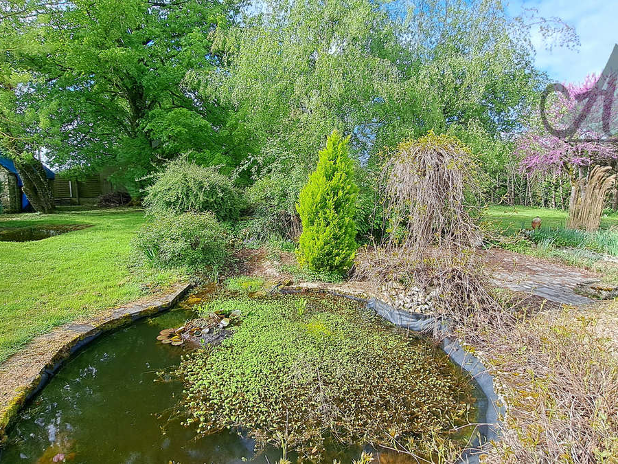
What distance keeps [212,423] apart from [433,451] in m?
1.59

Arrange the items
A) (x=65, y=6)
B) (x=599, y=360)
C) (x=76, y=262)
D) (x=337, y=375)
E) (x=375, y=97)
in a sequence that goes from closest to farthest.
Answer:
(x=599, y=360) → (x=337, y=375) → (x=76, y=262) → (x=375, y=97) → (x=65, y=6)

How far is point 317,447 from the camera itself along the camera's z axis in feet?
7.40

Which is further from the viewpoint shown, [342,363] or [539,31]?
[539,31]

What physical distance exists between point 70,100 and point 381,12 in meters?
9.65

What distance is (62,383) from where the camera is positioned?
2.90 meters

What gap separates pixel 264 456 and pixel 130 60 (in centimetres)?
1133

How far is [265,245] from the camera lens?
7.48 meters

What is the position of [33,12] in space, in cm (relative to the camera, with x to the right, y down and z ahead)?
(-837, -667, 977)

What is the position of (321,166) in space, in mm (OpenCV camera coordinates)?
(194, -1061, 5312)

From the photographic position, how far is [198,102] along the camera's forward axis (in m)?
11.6

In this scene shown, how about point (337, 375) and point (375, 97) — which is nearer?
point (337, 375)

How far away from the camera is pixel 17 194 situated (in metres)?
12.0

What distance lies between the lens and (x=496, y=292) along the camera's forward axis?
3688 mm

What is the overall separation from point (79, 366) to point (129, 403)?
2.95 ft

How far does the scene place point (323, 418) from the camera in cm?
248

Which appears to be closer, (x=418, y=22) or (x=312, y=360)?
(x=312, y=360)

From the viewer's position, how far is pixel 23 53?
9.44 meters

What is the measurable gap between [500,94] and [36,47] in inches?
482

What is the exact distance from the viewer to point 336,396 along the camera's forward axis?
273 cm

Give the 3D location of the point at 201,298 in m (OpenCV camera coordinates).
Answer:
(-1.63, 1.00, 4.92)

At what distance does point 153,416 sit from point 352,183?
410cm

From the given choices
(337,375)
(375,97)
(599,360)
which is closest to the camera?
(599,360)
